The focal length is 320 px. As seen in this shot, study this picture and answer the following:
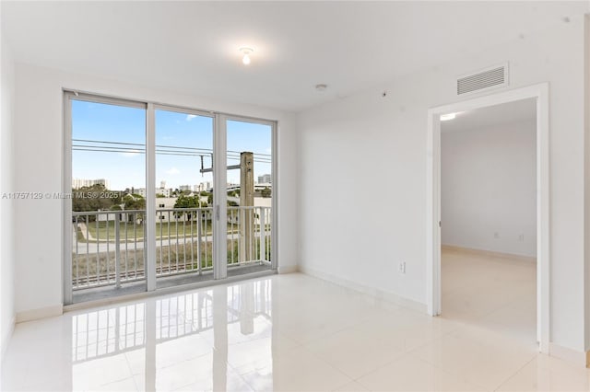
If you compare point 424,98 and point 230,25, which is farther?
point 424,98

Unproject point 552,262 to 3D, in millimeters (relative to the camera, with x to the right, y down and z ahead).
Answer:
(1912, 496, 2385)

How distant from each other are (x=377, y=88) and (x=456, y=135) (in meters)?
3.60

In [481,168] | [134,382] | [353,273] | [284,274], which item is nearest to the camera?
[134,382]

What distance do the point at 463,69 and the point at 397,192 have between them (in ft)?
4.38

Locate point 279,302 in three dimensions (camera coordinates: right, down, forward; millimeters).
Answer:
(-170, 1193, 3600)

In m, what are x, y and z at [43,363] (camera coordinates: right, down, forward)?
(-1.80, 1.20, 2.30)

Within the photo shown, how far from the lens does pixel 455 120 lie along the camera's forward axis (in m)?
5.48

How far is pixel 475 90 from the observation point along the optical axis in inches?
112

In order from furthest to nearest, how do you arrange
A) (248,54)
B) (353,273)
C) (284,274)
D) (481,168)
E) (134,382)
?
(481,168) > (284,274) > (353,273) > (248,54) > (134,382)

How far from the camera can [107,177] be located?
374 centimetres

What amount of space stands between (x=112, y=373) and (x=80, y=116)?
2720 millimetres

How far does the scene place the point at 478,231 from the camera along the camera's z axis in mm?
6211

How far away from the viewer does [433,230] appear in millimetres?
3188

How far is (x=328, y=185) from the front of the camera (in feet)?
14.7

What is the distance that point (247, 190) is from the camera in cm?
481

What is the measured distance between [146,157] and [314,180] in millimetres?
2256

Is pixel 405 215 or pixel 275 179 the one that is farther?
pixel 275 179

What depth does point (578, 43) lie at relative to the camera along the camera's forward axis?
7.38ft

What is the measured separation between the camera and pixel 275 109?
187 inches

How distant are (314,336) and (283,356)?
417mm

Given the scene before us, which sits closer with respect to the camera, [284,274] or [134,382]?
[134,382]

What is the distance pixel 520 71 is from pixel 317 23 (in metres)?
1.66
